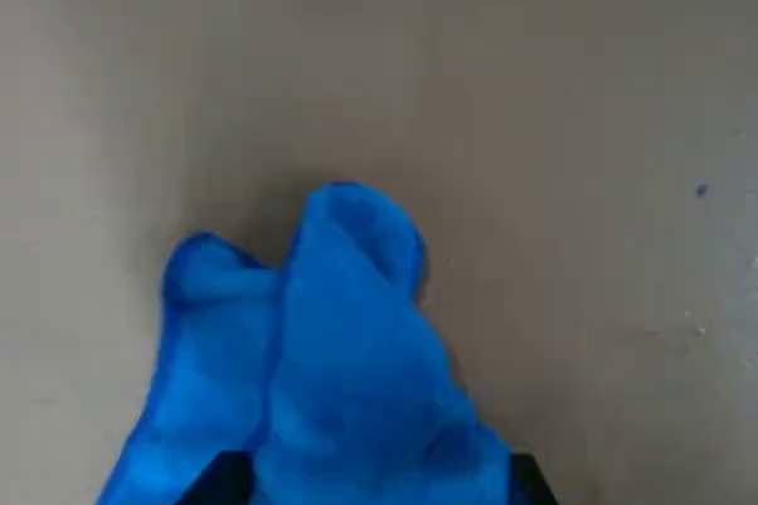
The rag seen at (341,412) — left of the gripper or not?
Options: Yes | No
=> Yes
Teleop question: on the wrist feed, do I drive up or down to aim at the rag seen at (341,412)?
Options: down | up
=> up
